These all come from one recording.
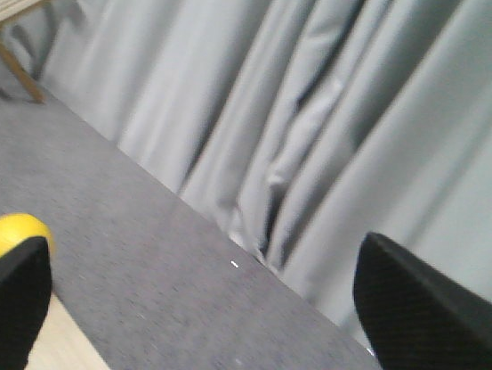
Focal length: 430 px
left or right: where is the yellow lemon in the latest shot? Left
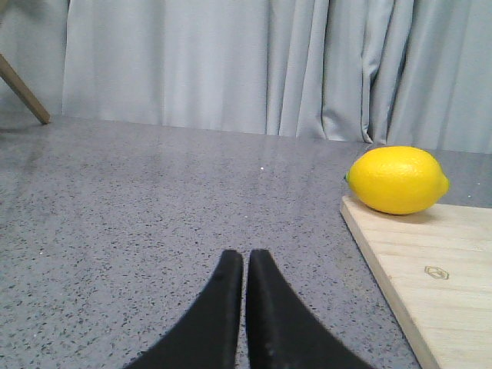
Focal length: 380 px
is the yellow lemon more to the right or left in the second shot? Right
